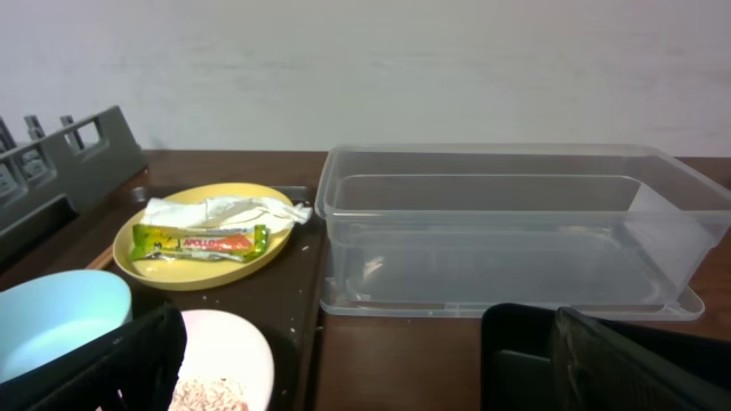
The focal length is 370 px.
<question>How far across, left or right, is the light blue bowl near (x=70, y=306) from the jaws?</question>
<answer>Left: 9.3 in</answer>
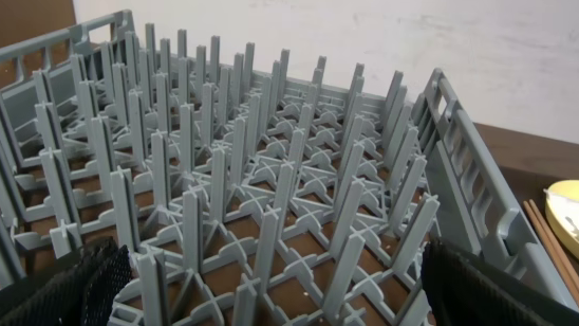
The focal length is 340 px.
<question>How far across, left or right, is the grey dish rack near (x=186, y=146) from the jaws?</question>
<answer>Left: 3.3 in</answer>
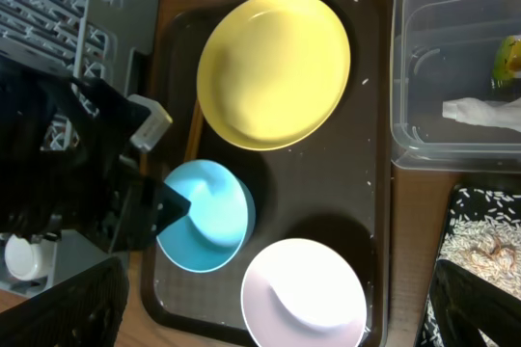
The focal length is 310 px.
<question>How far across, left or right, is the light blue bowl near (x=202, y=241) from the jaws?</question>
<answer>Left: 3.5 in</answer>
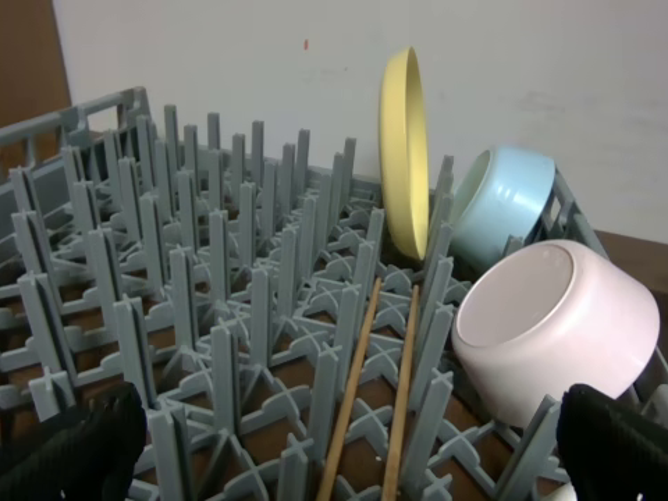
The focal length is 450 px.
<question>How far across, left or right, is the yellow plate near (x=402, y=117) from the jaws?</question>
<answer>Right: 1.6 in</answer>
